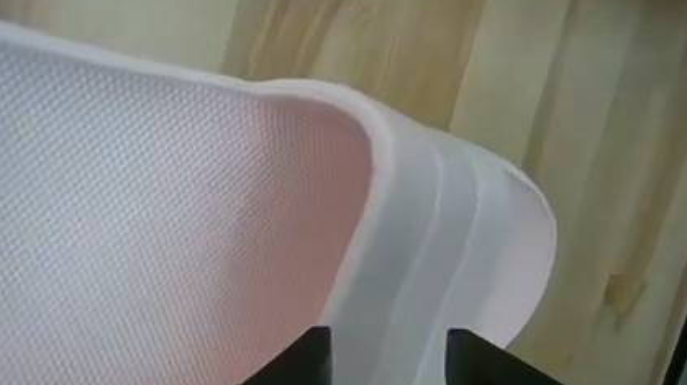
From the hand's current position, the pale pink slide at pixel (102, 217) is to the left.
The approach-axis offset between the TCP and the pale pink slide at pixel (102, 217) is 3 cm.
